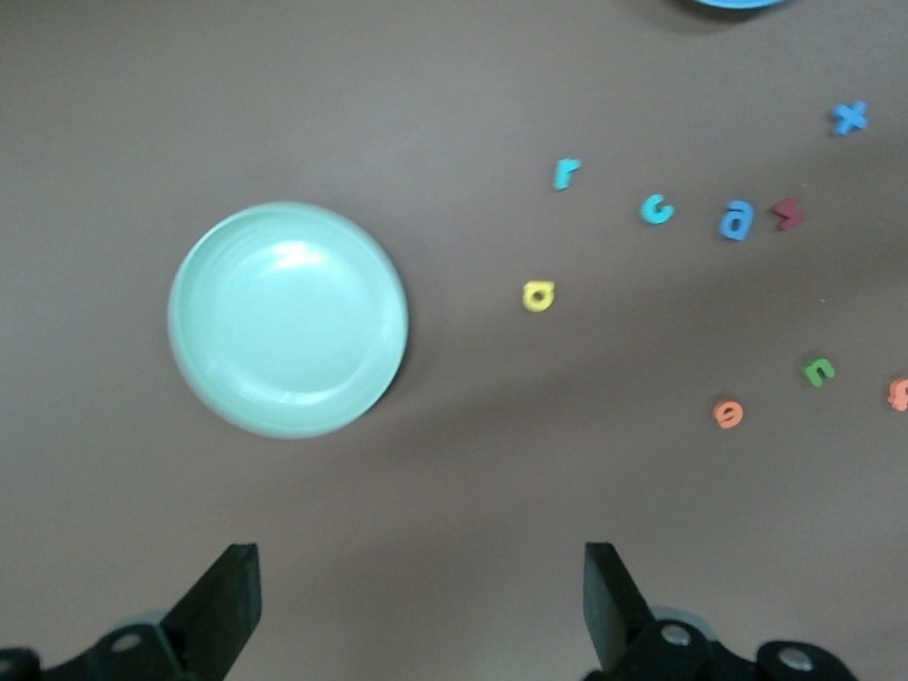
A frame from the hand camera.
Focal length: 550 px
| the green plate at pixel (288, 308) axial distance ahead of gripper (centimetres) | 32.6 |
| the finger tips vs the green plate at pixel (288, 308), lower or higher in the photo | lower |
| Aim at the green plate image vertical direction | up |
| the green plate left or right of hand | left |
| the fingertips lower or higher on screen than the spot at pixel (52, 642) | higher |
